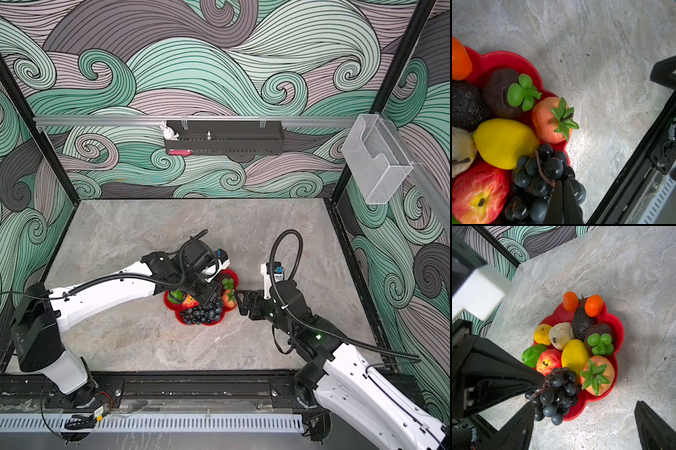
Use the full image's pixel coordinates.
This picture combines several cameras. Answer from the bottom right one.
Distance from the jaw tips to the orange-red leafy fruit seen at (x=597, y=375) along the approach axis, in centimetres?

8.4

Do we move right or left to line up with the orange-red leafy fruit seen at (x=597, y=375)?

right

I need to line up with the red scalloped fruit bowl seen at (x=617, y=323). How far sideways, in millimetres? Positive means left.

-68

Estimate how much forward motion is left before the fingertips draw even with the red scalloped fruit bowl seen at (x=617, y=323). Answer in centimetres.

17.0

